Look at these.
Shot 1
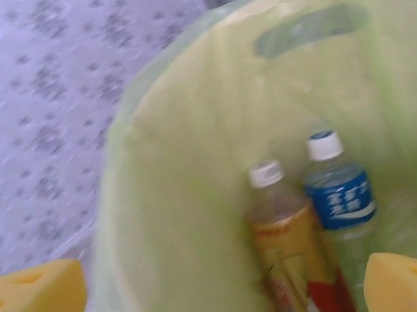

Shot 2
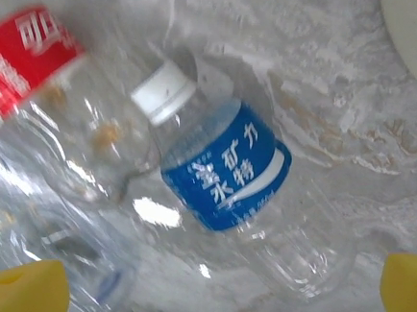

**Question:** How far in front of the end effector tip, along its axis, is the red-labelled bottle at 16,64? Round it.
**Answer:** 9 cm.

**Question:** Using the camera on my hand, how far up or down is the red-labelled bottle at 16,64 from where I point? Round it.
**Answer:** 3 cm up.

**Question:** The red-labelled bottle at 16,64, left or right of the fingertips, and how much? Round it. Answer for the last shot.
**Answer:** 9 cm left.

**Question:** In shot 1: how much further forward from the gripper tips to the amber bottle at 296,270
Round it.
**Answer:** 18 cm.

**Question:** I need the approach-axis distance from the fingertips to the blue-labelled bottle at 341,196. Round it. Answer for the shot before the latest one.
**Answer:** 22 cm.

